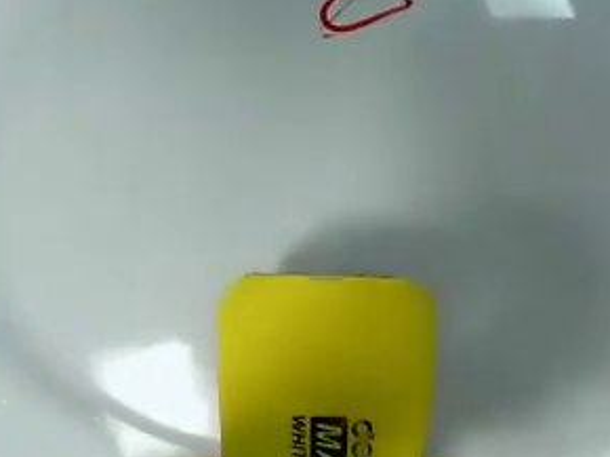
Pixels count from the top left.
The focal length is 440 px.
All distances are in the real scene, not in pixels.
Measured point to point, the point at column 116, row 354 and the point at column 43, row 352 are 3.4 centimeters apart.
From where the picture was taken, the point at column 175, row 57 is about 15.1 centimeters away.
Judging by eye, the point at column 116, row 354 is 14.4 centimeters from the camera.
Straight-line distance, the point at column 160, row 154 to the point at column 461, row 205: 10.4 centimeters.
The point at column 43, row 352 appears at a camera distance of 14.5 centimeters.
